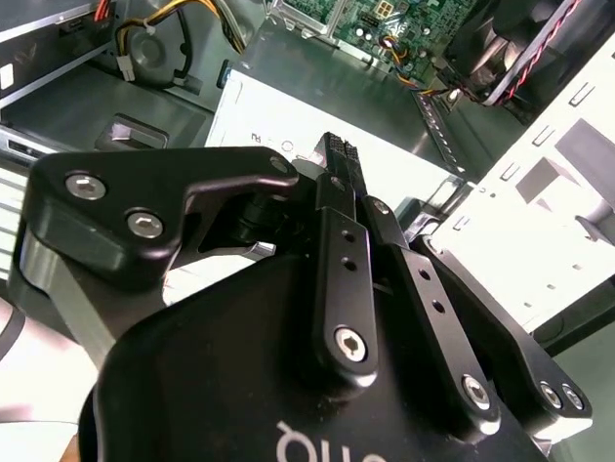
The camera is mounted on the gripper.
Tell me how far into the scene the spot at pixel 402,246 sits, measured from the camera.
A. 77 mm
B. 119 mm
B. 119 mm
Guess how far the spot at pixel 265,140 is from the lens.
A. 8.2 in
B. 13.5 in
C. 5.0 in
A. 8.2 in
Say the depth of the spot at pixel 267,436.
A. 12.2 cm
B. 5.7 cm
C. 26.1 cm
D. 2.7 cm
B. 5.7 cm
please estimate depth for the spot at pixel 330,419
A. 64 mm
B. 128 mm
A. 64 mm
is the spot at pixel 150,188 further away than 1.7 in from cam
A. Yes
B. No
A. Yes
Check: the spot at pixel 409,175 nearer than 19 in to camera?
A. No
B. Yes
B. Yes
